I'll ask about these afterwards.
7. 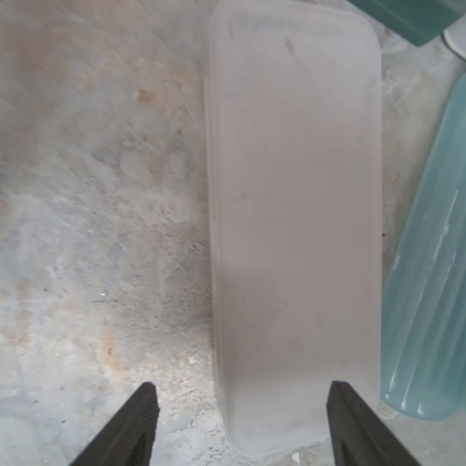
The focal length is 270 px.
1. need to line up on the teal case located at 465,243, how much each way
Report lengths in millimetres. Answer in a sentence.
That's 144 mm to the right and 6 mm up.
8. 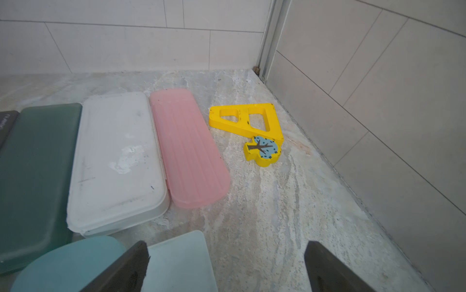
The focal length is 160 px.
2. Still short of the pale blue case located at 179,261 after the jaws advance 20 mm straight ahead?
yep
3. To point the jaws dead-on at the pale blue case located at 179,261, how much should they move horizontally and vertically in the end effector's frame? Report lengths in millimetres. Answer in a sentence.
It needs 45 mm to the left and 61 mm down.
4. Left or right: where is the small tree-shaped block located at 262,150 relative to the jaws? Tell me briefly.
Easy: right.
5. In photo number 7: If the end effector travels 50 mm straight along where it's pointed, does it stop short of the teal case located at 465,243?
yep
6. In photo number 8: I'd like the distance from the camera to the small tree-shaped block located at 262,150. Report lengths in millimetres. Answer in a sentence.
I'd say 247 mm.
